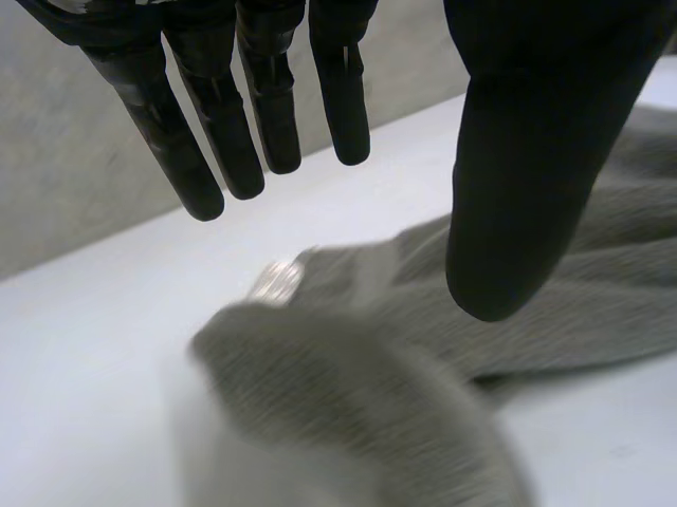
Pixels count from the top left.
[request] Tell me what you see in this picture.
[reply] I see black robotic fingers above a crumpled grey cloth lying on a white surface.
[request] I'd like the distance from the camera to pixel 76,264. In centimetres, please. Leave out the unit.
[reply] 54
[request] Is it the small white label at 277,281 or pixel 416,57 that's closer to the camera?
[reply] small white label at 277,281
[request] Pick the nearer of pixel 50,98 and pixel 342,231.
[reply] pixel 342,231
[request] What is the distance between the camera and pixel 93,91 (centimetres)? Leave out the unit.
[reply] 54
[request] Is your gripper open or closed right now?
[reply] My gripper is open, with the thumb held apart from the fingers.
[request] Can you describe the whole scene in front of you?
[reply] A black hand with several slim fingers and a thicker thumb reaches down from the top of the view. Beneath it, a rumpled grey cloth with a small whitish tag at its edge lies on a smooth white surface. Beyond the surface there is a plain, blurry grey area.
